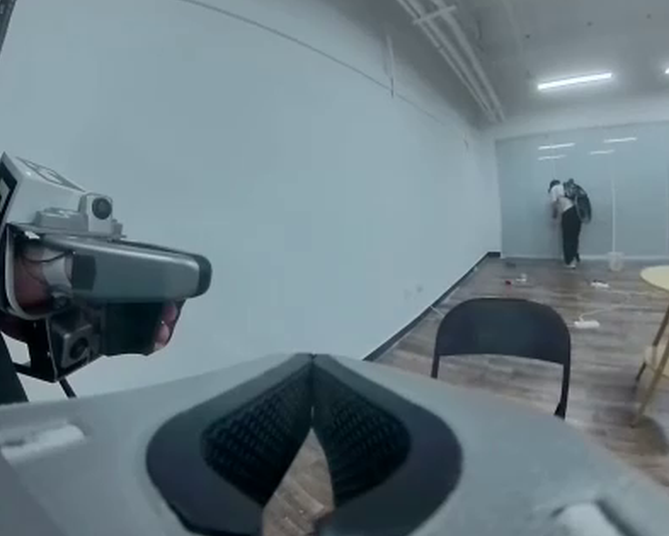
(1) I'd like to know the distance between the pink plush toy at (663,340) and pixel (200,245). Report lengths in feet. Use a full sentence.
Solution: I can't find the pink plush toy in this picture.
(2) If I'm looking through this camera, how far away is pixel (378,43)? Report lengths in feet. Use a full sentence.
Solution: In this image, the depth of pixel (378,43) is roughly 5.4 ft.
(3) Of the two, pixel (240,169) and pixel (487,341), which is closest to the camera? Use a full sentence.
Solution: Comparing pixel (240,169) and pixel (487,341), the smaller distance from the camera belongs to pixel (487,341).
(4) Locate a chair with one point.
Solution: (504,337)
